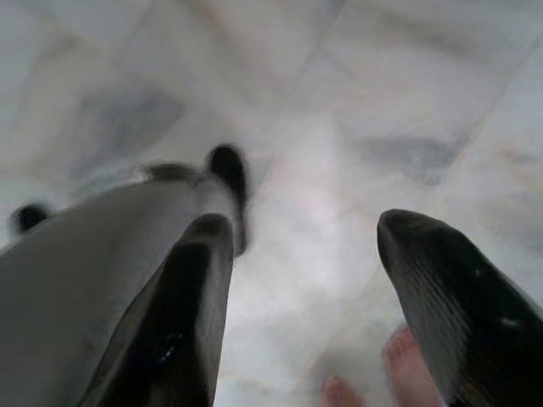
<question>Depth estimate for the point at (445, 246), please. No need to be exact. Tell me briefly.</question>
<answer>0.07 meters, roughly.</answer>
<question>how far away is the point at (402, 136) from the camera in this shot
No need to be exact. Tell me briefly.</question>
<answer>Close to 0.61 meters.</answer>
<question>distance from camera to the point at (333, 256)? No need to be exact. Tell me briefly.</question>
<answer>About 0.63 meters from the camera.</answer>
